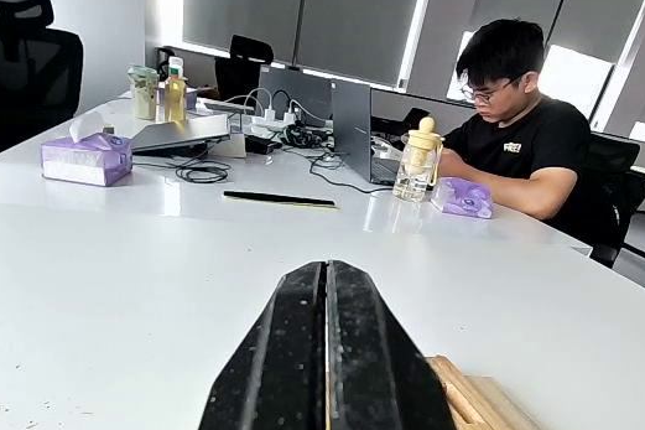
[request] Using screen coordinates where y increases downward, is the dy needed to move a cursor from the laptop at (350, 99) to the bottle at (417, 172) positive or negative?
[reply] Positive
[request] If this photo were flipped upside down, would the laptop at (350, 99) appear above the bottle at (417, 172)?
[reply] No
